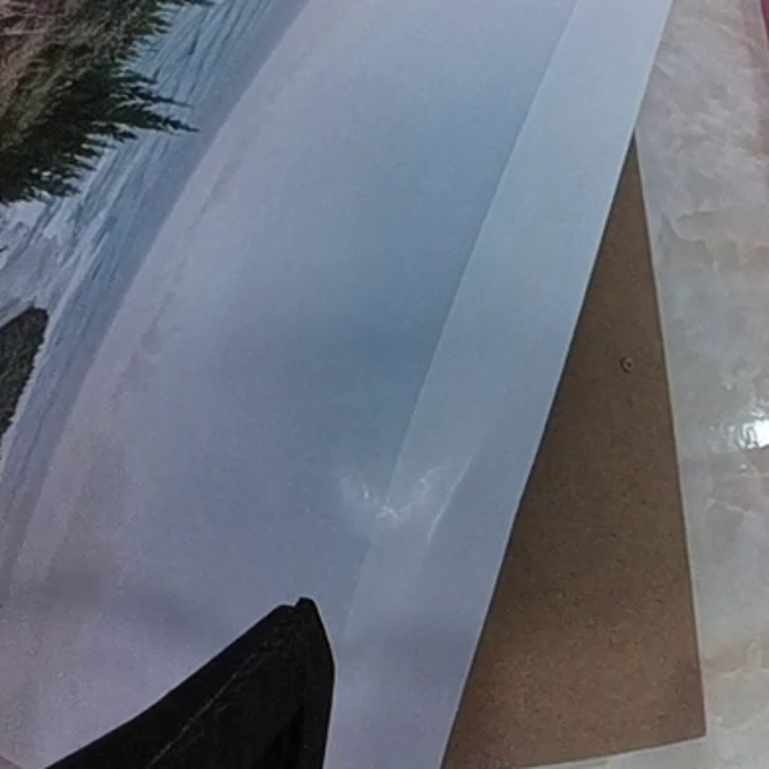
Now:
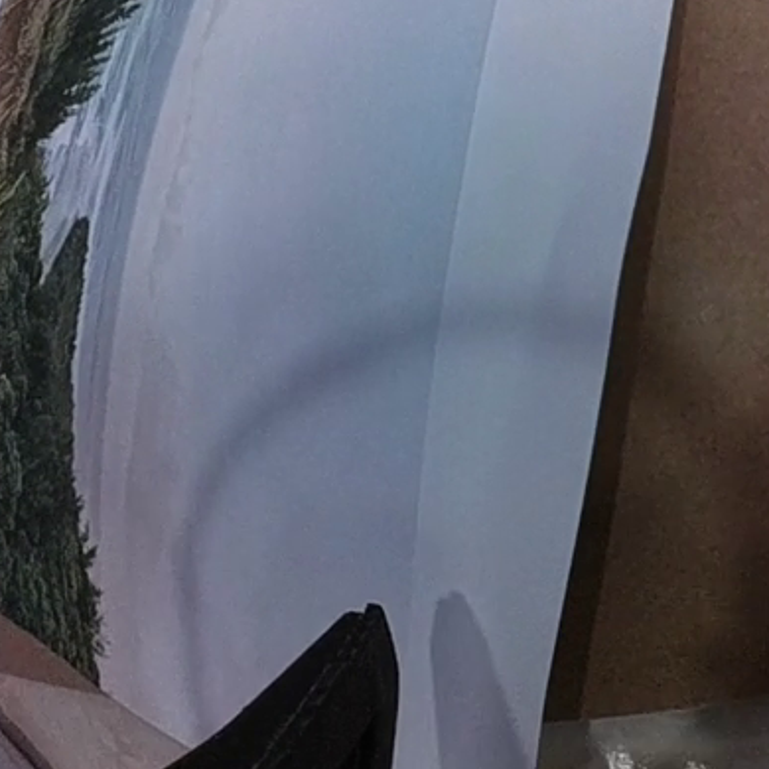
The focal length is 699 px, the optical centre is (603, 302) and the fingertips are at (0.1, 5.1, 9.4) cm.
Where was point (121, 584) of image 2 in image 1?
[23, 645]
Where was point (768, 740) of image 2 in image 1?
out of view
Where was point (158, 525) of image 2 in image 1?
[85, 603]
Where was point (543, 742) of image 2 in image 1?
out of view
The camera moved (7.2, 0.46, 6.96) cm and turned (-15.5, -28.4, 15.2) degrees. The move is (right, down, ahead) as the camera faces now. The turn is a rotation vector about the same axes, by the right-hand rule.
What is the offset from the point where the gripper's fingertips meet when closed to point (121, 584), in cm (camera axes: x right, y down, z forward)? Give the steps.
Same point in image 1: (23, 645)
Lens distortion: noticeable, but triangulation still works here
Without the rotation = (23, 645) rotated by (15.5, 28.4, -15.2) degrees = (541, 453)
Disparity in x = 541 - 121 = 420 px
Pixels from centre = 541 - 603 = -62 px
Depth = (focal length * move right - pixels from centre * move ahead) / disparity = (699 * 7.2 - (-62) * 6.96) / 420 = (5032.8 - (-431.52)) / 420 = 5464.32 / 420 = 13.0 cm
Right of the camera: about -11.6 cm
Down from the camera: about 6.8 cm
Offset = (right, down, depth) - fingertips = (-11.6, 6.8, 13.0) - (0.1, 5.1, 9.4) = (-11.7, 1.7, 3.6) cm
Between the fingers? no
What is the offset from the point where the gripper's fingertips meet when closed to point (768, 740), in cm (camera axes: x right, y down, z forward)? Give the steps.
Same point in image 1: out of view, so can't triangulate
Depth by eye: about 10.2 cm
Right of the camera: about 2.8 cm
Down from the camera: about 7.6 cm
Offset = (right, down, depth) - fingertips = (2.8, 7.6, 10.2) - (0.1, 5.1, 9.4) = (2.7, 2.5, 0.8) cm
Between the fingers? no
